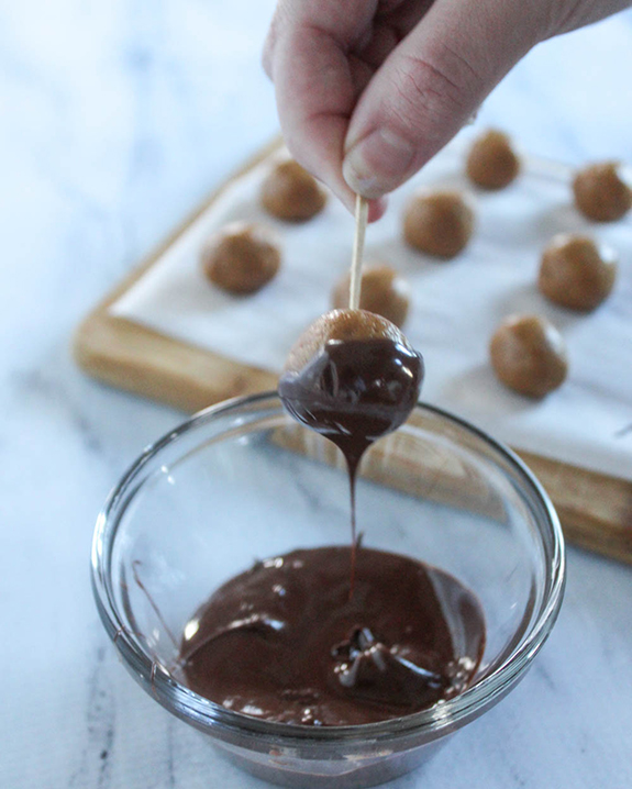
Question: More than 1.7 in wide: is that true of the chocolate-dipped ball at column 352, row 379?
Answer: No

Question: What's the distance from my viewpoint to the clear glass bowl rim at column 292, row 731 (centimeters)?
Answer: Roughly 28 cm from the viewpoint.

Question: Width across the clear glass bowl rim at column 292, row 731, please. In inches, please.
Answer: I'd estimate 4 in.

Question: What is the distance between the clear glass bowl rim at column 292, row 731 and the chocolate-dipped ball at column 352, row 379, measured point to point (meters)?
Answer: Just about 0.08 m.

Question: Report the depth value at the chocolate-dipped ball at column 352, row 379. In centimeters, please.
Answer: 31 cm or so.

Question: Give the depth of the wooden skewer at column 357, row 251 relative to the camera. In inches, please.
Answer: Somewhere near 13 in.

